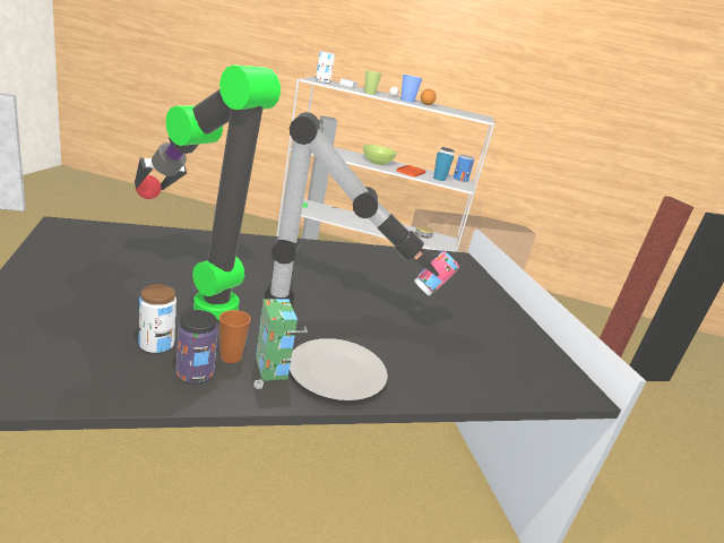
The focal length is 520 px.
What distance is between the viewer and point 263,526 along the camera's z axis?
5.246 ft

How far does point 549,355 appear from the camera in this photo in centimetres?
154.5

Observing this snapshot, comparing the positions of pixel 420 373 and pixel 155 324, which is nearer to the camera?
pixel 155 324

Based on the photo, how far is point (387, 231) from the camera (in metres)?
1.404

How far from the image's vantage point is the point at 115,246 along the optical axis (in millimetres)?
1643

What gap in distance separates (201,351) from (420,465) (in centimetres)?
116.7

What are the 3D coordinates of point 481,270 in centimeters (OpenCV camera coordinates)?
(47.2, -0.2, 204.5)

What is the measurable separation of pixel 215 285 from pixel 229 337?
0.634 feet

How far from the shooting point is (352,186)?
136.0cm

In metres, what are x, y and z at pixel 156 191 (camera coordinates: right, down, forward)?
(-0.567, -0.220, 1.429)

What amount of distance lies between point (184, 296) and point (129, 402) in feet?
1.461

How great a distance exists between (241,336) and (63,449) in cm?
98.2

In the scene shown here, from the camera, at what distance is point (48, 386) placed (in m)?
1.045

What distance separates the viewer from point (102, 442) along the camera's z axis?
176.7 cm

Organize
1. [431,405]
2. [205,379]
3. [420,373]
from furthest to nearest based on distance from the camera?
[420,373]
[431,405]
[205,379]

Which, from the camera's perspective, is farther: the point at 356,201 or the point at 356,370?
the point at 356,201

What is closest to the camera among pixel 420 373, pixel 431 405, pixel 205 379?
pixel 205 379

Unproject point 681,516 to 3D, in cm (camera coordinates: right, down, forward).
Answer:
(122.1, 93.6, 197.8)

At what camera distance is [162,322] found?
3.835 feet

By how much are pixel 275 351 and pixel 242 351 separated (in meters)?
0.114

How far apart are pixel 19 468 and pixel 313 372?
108.8cm

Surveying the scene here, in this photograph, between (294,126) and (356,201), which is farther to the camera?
(356,201)

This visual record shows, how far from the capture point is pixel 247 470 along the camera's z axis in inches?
70.12
